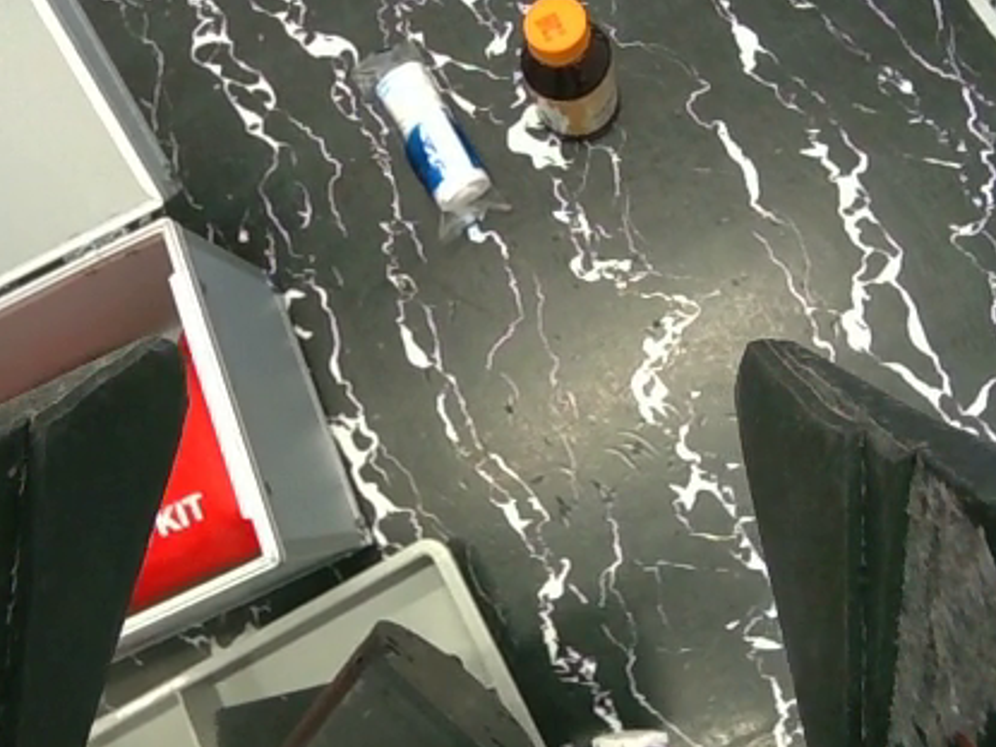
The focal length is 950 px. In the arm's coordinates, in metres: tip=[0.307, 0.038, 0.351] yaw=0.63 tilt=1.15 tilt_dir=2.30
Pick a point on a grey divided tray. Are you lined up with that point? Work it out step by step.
Grey divided tray: pixel (164, 726)
Going straight down, the gripper lands at: (630, 451)
Error right in the picture ≈ -0.242 m
Error up in the picture ≈ -0.134 m
Picture right, in the arm's axes = (cos(yaw), sin(yaw)) = (cos(0.63), sin(0.63)) = (0.808, 0.589)
Picture up, in the arm's axes = (-sin(yaw), cos(yaw)) = (-0.589, 0.808)
Move = error right × picture right + error up × picture up = -0.242 × (0.808, 0.589) + (-0.134) × (-0.589, 0.808) = (-0.117, -0.251) m
Target = tip + move = (0.307, 0.038) + (-0.117, -0.251) = (0.190, -0.213) m
Distance to move = √((-0.117)² + (-0.251)²) = 0.277 m
Lined up (within 0.02 m)? 0.277 ≥ 0.02, so no
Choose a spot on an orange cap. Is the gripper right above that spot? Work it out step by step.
Orange cap: pixel (560, 30)
Going straight down, the gripper lands at: (630, 451)
Error right in the picture ≈ -0.015 m
Error up in the picture ≈ 0.181 m
Picture right, in the arm's axes = (cos(yaw), sin(yaw)) = (cos(0.63), sin(0.63)) = (0.808, 0.589)
Picture up, in the arm's axes = (-sin(yaw), cos(yaw)) = (-0.589, 0.808)
Move = error right × picture right + error up × picture up = -0.015 × (0.808, 0.589) + 0.181 × (-0.589, 0.808) = (-0.119, 0.137) m
Target = tip + move = (0.307, 0.038) + (-0.119, 0.137) = (0.188, 0.175) m
Distance to move = √((-0.119)² + 0.137²) = 0.181 m
Lined up (within 0.02 m)? 0.181 ≥ 0.02, so no
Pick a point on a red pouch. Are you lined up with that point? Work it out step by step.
Red pouch: pixel (202, 539)
Going straight down, the gripper lands at: (630, 451)
Error right in the picture ≈ -0.205 m
Error up in the picture ≈ -0.041 m
Picture right, in the arm's axes = (cos(yaw), sin(yaw)) = (cos(0.63), sin(0.63)) = (0.808, 0.589)
Picture up, in the arm's axes = (-sin(yaw), cos(yaw)) = (-0.589, 0.808)
Move = error right × picture right + error up × picture up = -0.205 × (0.808, 0.589) + (-0.041) × (-0.589, 0.808) = (-0.141, -0.154) m
Target = tip + move = (0.307, 0.038) + (-0.141, -0.154) = (0.166, -0.116) m
Distance to move = √((-0.141)² + (-0.154)²) = 0.209 m
Lined up (within 0.02 m)? 0.209 ≥ 0.02, so no
